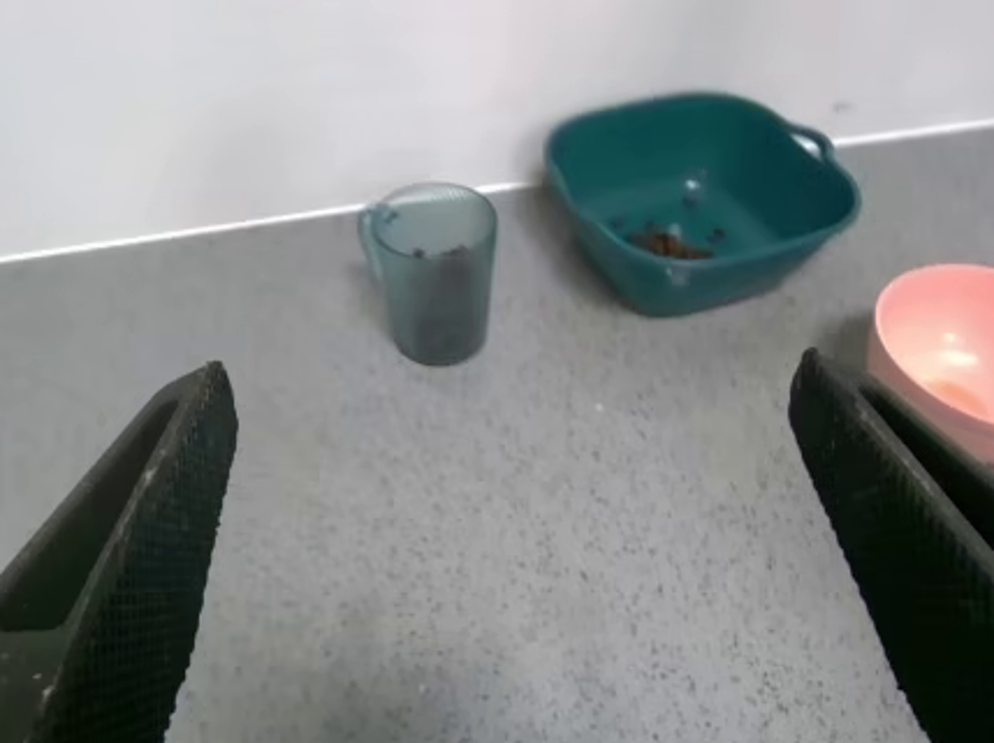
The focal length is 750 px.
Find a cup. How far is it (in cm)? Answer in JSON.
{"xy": [429, 227], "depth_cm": 54.6}
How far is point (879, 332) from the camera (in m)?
0.464
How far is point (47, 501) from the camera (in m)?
0.497
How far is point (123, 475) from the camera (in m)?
0.093
